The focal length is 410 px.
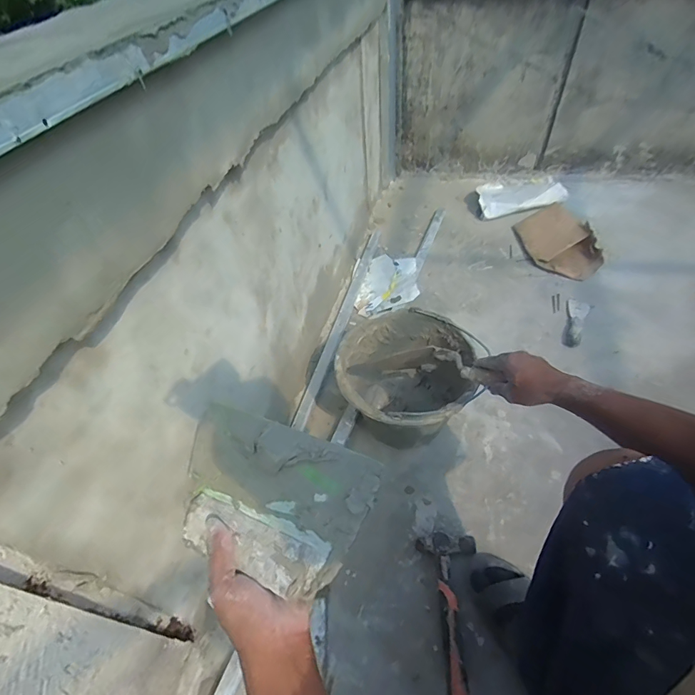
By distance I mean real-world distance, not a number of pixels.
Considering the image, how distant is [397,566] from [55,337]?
2.269 ft

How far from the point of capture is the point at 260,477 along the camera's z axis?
0.402 metres

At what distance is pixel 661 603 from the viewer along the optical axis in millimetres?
342

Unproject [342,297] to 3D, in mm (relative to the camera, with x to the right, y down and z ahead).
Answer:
(-16, -154, 1255)

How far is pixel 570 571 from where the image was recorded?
1.315 ft

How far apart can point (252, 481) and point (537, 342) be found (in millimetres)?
905

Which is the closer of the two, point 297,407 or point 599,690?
point 599,690

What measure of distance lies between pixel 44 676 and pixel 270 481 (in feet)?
1.026

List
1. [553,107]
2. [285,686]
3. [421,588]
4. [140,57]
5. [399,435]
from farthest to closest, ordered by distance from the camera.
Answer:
[553,107] > [399,435] > [421,588] > [140,57] > [285,686]

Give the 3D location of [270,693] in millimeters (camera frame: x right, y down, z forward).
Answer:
(-60, 269, 318)

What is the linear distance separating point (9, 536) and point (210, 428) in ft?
0.620

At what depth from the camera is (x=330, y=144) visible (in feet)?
3.309

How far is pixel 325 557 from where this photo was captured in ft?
1.181

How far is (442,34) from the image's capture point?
1.340 meters

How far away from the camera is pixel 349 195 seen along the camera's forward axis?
1.215 metres

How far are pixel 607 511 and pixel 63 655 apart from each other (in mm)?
571

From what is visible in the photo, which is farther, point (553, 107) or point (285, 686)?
point (553, 107)

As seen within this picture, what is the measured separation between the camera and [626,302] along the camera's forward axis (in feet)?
3.663

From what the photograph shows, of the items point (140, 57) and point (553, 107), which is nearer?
point (140, 57)

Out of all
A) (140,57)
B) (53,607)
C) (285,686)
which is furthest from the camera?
(53,607)

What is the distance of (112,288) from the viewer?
1.312 ft

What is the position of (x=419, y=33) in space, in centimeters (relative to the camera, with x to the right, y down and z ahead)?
(23.4, -102.6, 133.5)

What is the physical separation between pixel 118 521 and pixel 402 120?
152.0cm
